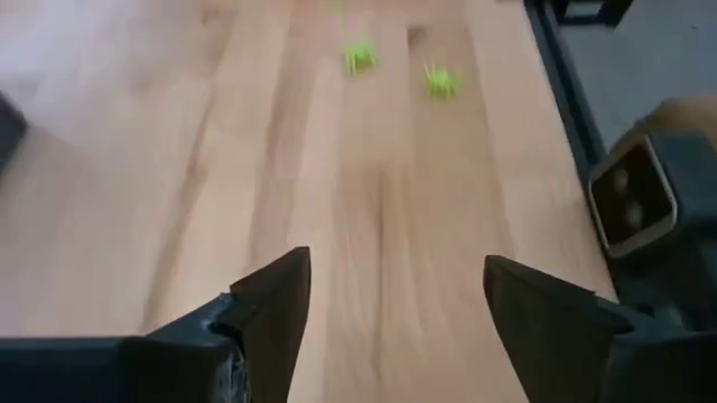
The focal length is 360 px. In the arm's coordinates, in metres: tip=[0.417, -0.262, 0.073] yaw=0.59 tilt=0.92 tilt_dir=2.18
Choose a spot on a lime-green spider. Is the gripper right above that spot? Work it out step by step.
Lime-green spider: pixel (362, 59)
Spot straight below the gripper: (386, 327)
Gap right in the image ~ -0.012 m
Gap up in the image ~ 0.189 m
Image right, in the arm's axes = (cos(yaw), sin(yaw)) = (cos(0.59), sin(0.59)) = (0.831, 0.556)
Image up, in the arm's axes = (-sin(yaw), cos(yaw)) = (-0.556, 0.831)
Move = gap right * image right + gap up * image up = -0.012 * (0.831, 0.556) + 0.189 * (-0.556, 0.831) = (-0.115, 0.150) m
Target = tip + move = (0.417, -0.262) + (-0.115, 0.150) = (0.302, -0.112) m
Length of the move = sqrt((-0.115)**2 + 0.150**2) = 0.189 m
Lined up (within 0.02 m)? 0.189 >= 0.02, so no
